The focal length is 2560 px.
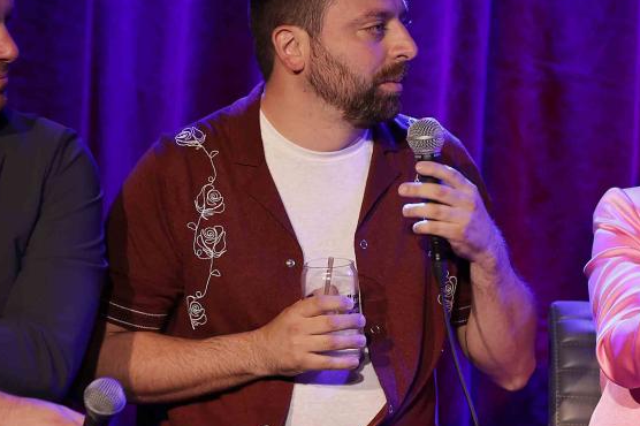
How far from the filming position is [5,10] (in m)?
5.89

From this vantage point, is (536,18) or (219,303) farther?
(536,18)

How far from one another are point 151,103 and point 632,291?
83.6 inches

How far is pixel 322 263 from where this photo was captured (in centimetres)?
504

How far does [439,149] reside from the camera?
17.1 feet

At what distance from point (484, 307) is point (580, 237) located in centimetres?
136

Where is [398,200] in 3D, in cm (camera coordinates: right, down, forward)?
(18, -3, 593)

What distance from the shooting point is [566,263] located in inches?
279

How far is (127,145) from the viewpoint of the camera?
282 inches

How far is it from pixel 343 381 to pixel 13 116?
1.02 metres

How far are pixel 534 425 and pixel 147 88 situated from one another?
1438mm

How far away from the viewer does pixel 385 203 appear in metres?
5.89

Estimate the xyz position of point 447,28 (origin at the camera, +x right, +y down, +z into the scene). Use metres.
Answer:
(0.34, -0.50, 6.94)

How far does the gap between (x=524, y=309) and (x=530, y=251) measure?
4.17 ft

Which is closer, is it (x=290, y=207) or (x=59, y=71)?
(x=290, y=207)

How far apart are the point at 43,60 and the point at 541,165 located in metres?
1.43

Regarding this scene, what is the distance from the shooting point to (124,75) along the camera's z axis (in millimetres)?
7189

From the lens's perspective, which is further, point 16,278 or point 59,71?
point 59,71

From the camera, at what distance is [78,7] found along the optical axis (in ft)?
23.6

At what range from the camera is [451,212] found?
5305 millimetres

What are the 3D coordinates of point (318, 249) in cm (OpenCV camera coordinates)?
(0, 8, 581)
